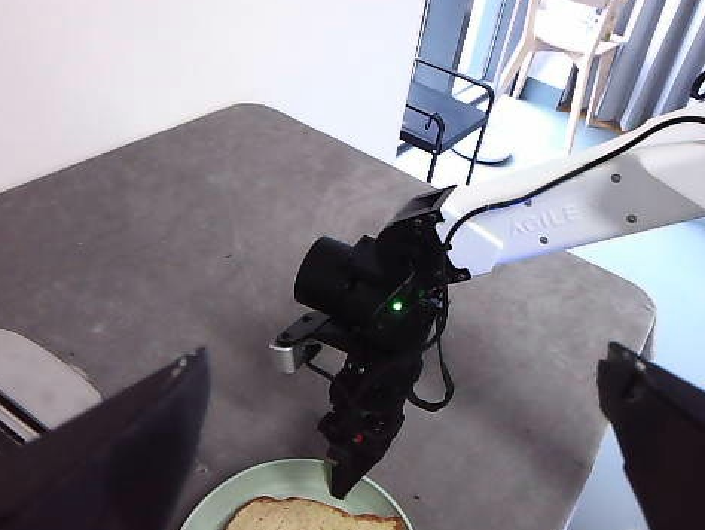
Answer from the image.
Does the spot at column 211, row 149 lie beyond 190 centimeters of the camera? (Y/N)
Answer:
N.
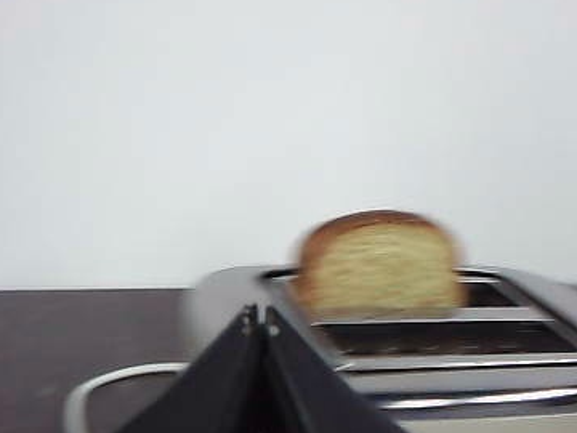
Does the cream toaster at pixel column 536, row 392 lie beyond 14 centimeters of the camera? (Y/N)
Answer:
Y.
